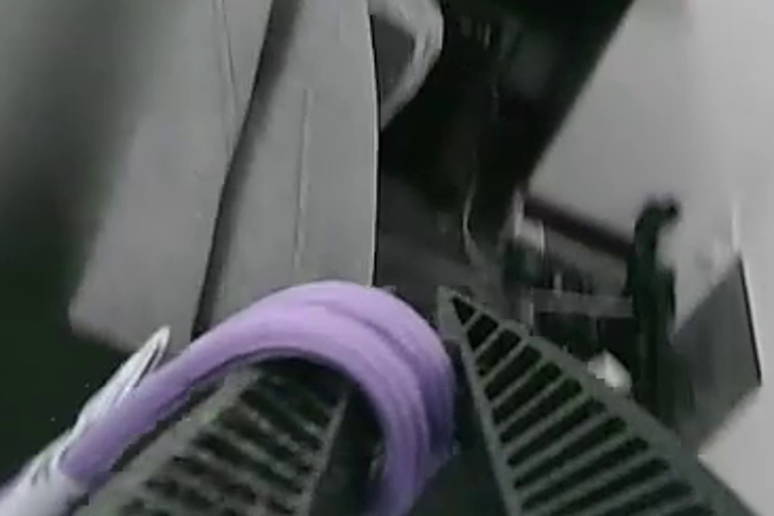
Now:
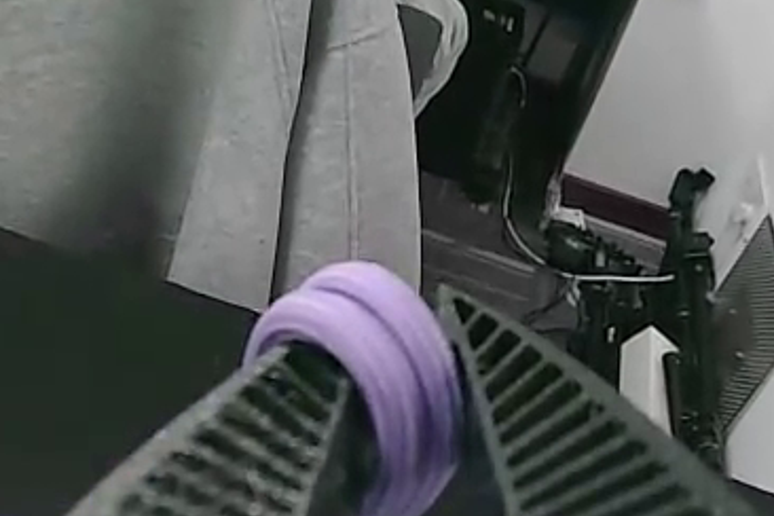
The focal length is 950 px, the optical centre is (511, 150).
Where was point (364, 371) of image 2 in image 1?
moved
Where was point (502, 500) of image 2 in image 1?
on the gripper
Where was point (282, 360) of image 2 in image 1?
on the gripper
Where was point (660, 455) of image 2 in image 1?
on the gripper
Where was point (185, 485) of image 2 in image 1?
on the gripper
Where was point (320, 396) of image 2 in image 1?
on the gripper
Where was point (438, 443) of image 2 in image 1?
on the gripper
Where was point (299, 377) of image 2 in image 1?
on the gripper
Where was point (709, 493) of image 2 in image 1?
on the gripper
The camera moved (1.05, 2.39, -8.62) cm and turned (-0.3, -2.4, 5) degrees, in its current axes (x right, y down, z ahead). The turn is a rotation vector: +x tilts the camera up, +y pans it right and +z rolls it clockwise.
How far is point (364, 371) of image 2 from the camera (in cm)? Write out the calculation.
Same point in image 1: it moved, so can't triangulate
Estimated depth ≈ 10.9 cm
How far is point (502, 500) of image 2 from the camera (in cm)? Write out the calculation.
Same point in image 1: it moves with the camera, so can't triangulate
Estimated depth ≈ 9.2 cm
